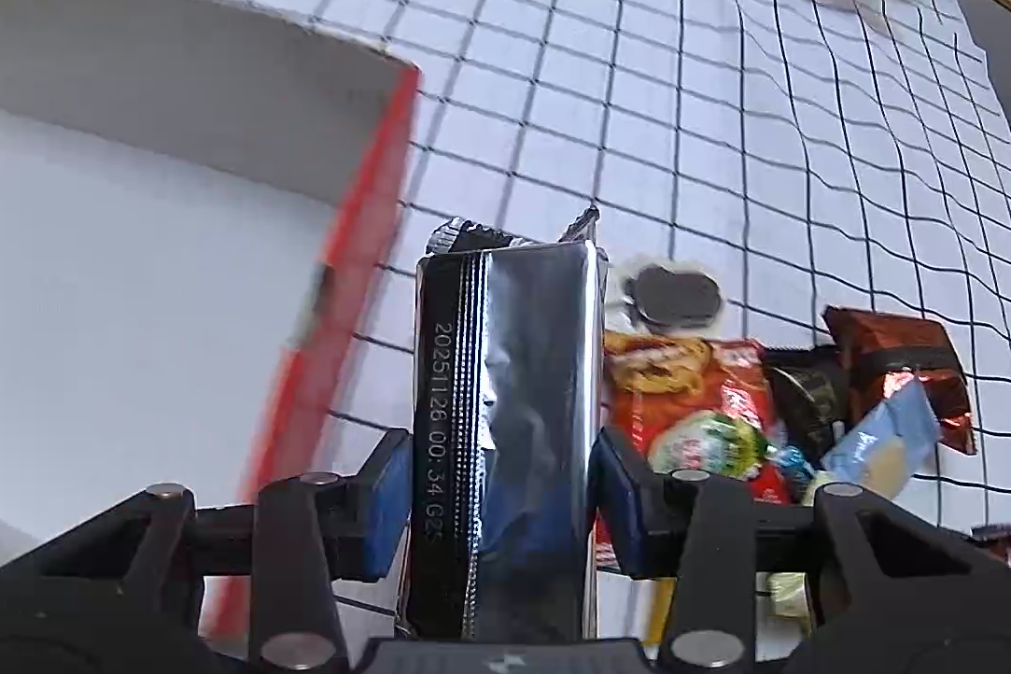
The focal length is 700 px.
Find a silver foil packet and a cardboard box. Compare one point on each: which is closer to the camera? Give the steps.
Silver foil packet: at (509, 323), depth ≈ 14.4 cm
Cardboard box: at (78, 231), depth ≈ 29.9 cm
Compare the depths: 14.4 < 29.9
Answer: silver foil packet
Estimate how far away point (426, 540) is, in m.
0.133
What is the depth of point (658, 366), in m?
0.302
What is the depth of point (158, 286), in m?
0.297
